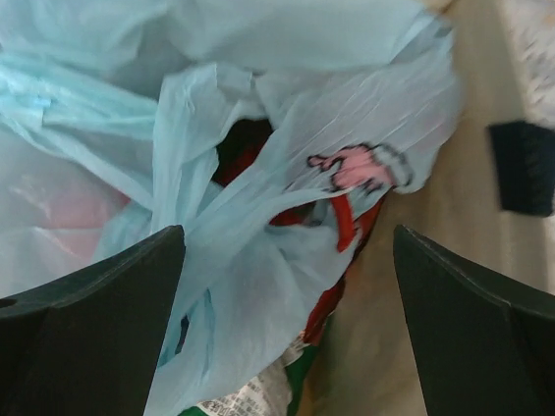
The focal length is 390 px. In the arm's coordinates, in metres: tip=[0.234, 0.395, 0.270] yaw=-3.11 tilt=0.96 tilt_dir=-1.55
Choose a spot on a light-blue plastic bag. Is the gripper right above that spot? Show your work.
Light-blue plastic bag: pixel (301, 25)
Going straight down, the gripper lands at: (287, 233)
Error right in the image ≈ 0.005 m
Error up in the image ≈ 0.084 m
Image right, in the arm's axes = (cos(yaw), sin(yaw)) = (cos(-3.11), sin(-3.11)) = (-1.000, -0.032)
Image up, in the arm's axes = (-sin(yaw), cos(yaw)) = (0.032, -1.000)
Move = error right * image right + error up * image up = 0.005 * (-1.000, -0.032) + 0.084 * (0.032, -1.000) = (-0.002, -0.084) m
Goal = tip + move = (0.234, 0.395) + (-0.002, -0.084) = (0.232, 0.311) m
Length of the move = sqrt((-0.002)^2 + (-0.084)^2) = 0.084 m
Lined up (within 0.02 m)? 0.084 >= 0.02, so no
